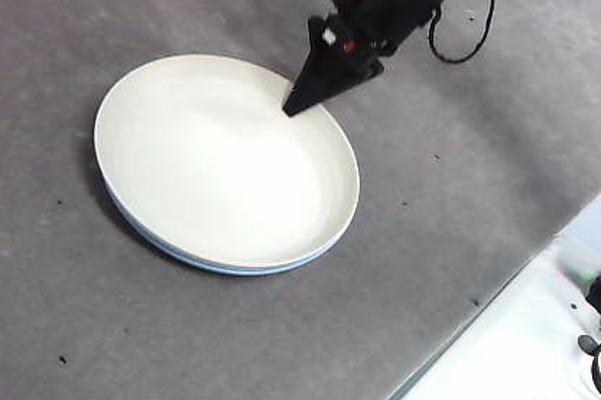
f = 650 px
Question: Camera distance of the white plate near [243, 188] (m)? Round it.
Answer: ~0.52 m

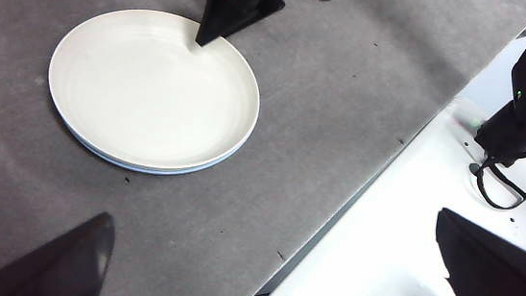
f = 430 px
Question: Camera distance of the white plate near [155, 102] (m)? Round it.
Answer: ~0.46 m

